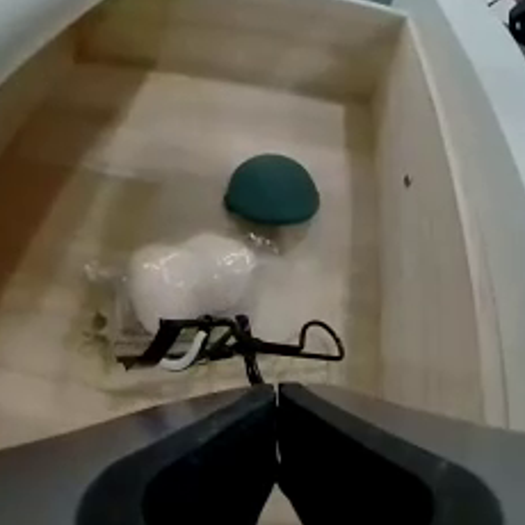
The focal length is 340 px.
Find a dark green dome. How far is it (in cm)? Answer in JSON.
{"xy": [275, 190], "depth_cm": 20.7}
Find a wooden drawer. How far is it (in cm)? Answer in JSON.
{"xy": [441, 220], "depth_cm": 14.2}
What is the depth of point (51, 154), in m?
0.208
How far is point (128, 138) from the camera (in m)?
0.222
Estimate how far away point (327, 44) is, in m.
0.230
